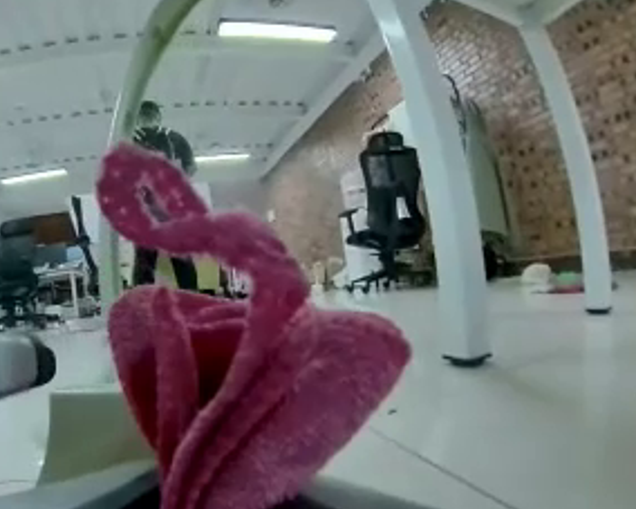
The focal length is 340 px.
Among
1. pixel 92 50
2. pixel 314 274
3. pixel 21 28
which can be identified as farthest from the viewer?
pixel 314 274

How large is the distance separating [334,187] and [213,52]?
232.4 centimetres

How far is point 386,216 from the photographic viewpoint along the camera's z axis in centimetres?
254.7

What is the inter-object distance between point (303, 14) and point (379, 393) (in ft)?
13.845

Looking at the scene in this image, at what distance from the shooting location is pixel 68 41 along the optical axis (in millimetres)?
2593

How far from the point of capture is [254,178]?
677.8cm

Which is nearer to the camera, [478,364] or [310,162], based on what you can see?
[478,364]

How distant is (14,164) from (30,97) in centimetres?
192.8

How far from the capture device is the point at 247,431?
64 millimetres

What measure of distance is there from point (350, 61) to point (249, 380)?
15.594ft

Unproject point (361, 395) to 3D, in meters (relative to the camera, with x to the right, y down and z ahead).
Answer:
(0.011, 0.031, 0.074)

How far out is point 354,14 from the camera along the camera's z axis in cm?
354.1

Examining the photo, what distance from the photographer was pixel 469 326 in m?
0.487

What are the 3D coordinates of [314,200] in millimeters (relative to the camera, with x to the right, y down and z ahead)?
(-38, -824, 5322)

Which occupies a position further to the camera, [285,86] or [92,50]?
[285,86]

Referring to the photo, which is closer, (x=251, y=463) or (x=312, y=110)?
(x=251, y=463)

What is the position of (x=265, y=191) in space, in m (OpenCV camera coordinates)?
(-1.020, -1.279, 6.822)

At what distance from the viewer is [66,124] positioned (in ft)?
12.772

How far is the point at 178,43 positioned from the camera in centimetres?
314.8

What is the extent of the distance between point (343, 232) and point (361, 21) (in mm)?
2499

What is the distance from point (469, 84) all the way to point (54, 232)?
21.743 feet

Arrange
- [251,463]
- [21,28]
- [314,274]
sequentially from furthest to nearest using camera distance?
[314,274] > [21,28] > [251,463]

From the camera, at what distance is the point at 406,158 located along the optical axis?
102.77 inches
